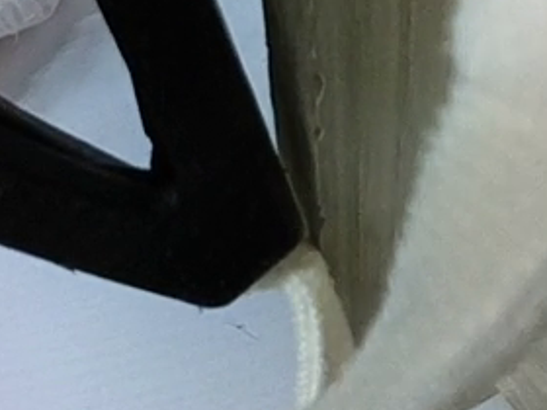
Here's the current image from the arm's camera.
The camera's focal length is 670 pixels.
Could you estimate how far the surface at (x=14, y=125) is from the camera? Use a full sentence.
In this image, the depth of the surface at (x=14, y=125) is roughly 2.6 inches.
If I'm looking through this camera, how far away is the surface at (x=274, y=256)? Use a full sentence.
The surface at (x=274, y=256) is at a depth of 3.0 inches.
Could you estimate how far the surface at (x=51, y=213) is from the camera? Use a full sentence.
The surface at (x=51, y=213) has a depth from the camera of 2.6 inches.
